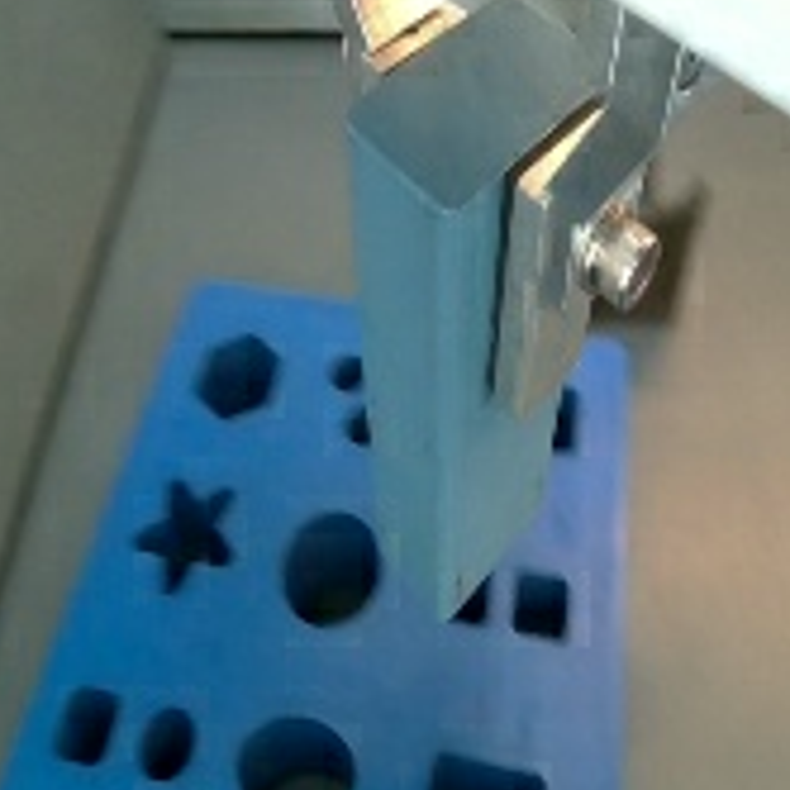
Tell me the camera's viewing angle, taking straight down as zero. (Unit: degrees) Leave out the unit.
42
